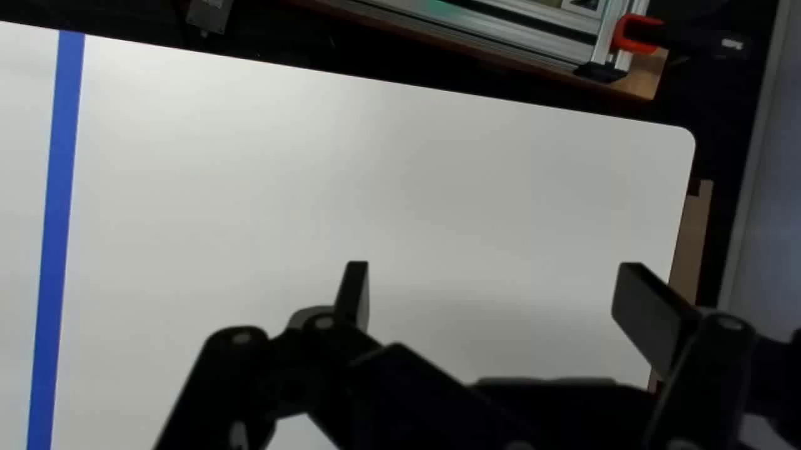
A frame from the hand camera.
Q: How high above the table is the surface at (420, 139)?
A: Its height is 0 millimetres.
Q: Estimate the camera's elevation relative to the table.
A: It's 459 millimetres up.
